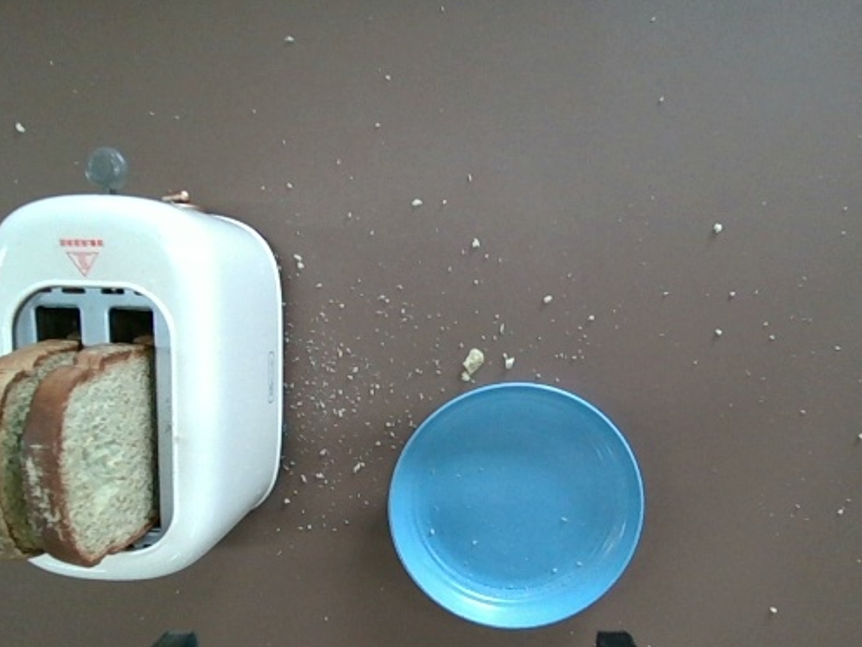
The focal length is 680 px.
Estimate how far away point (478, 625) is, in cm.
56.1
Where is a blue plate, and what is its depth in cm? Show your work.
Location: (515, 487)
Edge pixels: (390, 505), (643, 505)
Size in the image = 643 − 390 = 253 px
Physical size ≈ 19.6 cm
Distance from the camera = focal length × physical size / size in the image = 680 × 19.6 / 253 = 52.7 cm
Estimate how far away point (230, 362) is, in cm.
40.5
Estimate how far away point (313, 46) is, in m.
0.497
